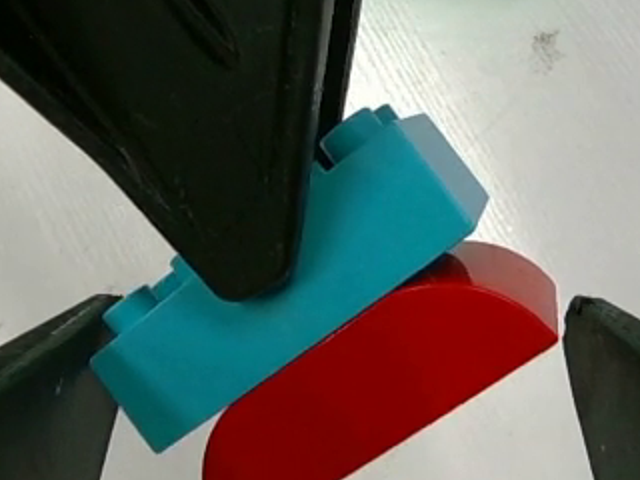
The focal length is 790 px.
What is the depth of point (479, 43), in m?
0.36
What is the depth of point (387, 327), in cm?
11.3
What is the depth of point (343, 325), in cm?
11.5
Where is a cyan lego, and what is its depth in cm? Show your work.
Position in the image: (397, 201)
Endpoints: (109, 388), (451, 147)
Size in pixels = √((451 − 109)² + (388 − 147)²) = 418 px
True size ≈ 6.4 cm
Depth = focal length × true size / size in pixels = 790 × 6.4 / 418 = 12.1 cm
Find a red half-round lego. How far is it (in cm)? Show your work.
Position in the image: (477, 317)
Endpoints: (336, 332), (404, 438)
Size in pixels = √((404 − 336)² + (438 − 332)²) = 126 px
True size ≈ 1.9 cm
Depth = focal length × true size / size in pixels = 790 × 1.9 / 126 = 11.9 cm
